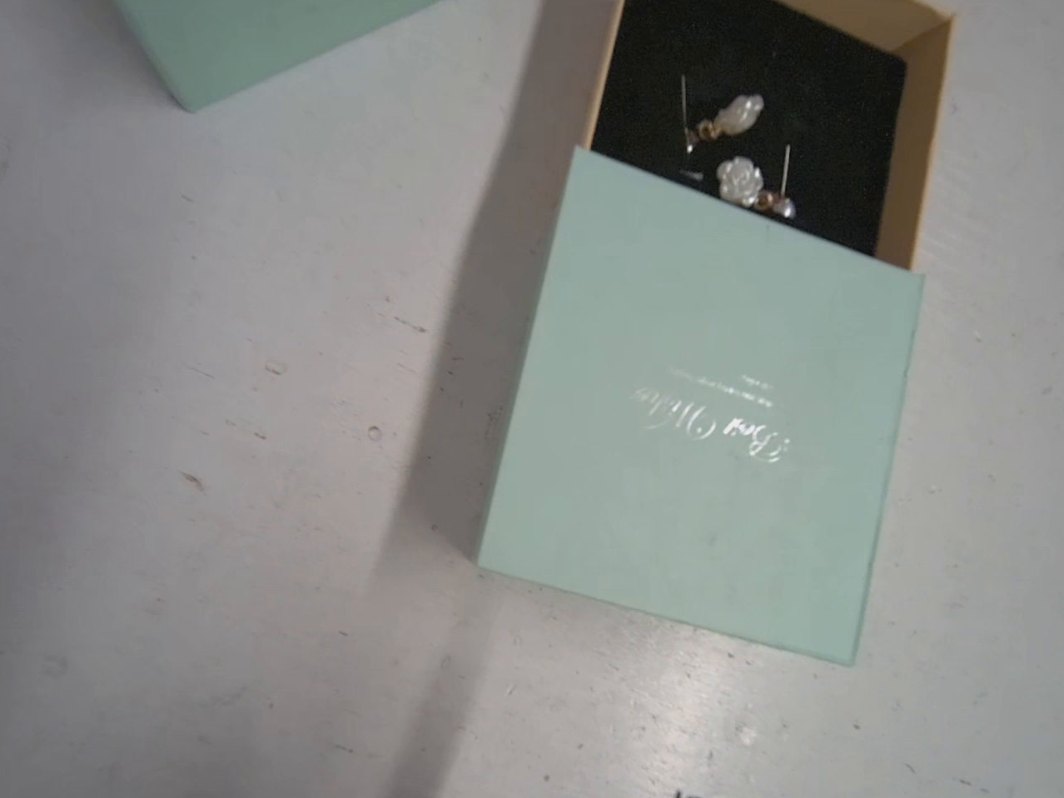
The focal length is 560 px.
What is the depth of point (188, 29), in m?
0.12
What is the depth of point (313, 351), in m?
0.14
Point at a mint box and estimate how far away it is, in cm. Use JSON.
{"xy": [700, 439], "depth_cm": 12.7}
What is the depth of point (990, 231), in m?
0.18
